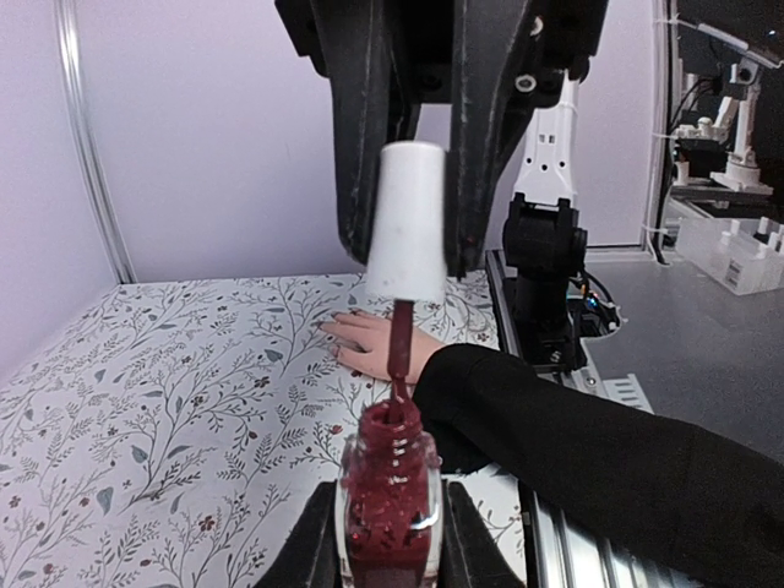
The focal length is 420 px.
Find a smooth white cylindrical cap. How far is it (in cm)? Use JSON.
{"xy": [407, 266], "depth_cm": 7.6}
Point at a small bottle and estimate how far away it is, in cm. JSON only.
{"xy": [387, 499], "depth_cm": 7.0}
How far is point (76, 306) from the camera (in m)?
0.644
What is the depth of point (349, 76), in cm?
8.0
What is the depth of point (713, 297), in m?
0.473
